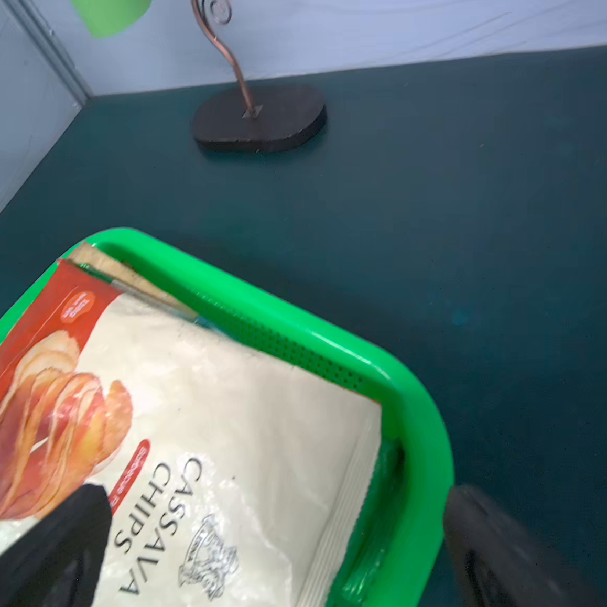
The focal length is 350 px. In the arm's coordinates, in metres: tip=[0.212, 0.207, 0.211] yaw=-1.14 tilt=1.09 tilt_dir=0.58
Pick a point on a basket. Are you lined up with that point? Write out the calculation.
Basket: at (397, 537)
Where the gripper would land if lowered straight down: (327, 533)
Gap right in the picture ≈ 0.033 m
Gap up in the picture ≈ -0.001 m
Picture right, in the arm's axes = (cos(yaw), sin(yaw)) = (cos(-1.14), sin(-1.14)) = (0.418, -0.909)
Picture up, in the arm's axes = (-sin(yaw), cos(yaw)) = (0.909, 0.418)
Move = gap right × picture right + gap up × picture up = 0.033 × (0.418, -0.909) + (-0.001) × (0.909, 0.418) = (0.013, -0.030) m
New position = tip + move = (0.212, 0.207) + (0.013, -0.030) = (0.225, 0.177) m
Length of the move = √(0.013² + (-0.030)²) = 0.033 m
Lined up (within 0.02 m)? 0.033 ≥ 0.02, so no
